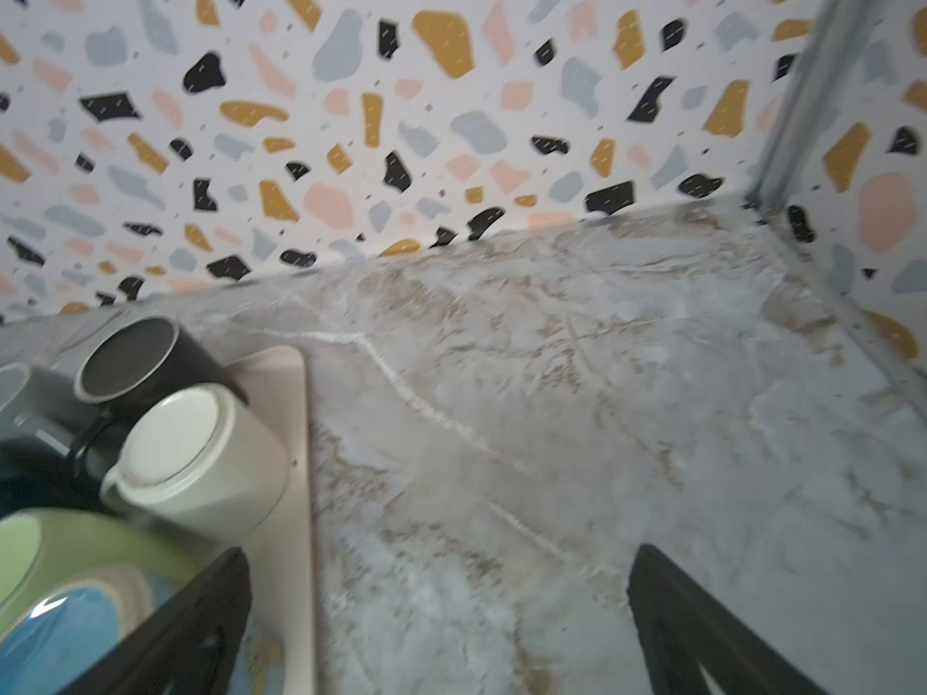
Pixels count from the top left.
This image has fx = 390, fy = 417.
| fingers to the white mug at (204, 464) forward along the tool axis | 126 millimeters |
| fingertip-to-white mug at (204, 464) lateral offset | 152 millimeters to the left |
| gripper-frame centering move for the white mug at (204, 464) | 152 millimeters to the left / 86 millimeters down |
